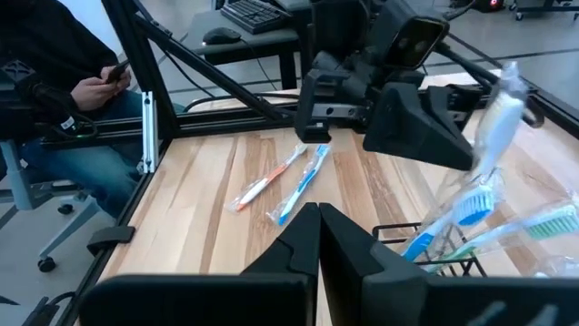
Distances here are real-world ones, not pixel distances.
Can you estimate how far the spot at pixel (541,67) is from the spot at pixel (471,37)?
The distance is about 98.2 cm.
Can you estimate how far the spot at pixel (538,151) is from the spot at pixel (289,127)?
The distance is about 42.6 cm.
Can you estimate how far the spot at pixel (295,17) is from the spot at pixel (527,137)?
The distance is about 68.9 cm.
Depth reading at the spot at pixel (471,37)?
Close to 344.1 cm.
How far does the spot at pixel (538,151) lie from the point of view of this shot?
The depth is 46.8 cm.
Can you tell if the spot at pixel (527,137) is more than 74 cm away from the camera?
No
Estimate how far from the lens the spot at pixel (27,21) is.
94.5 cm from the camera.
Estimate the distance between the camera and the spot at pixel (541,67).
It's 268.3 cm away.
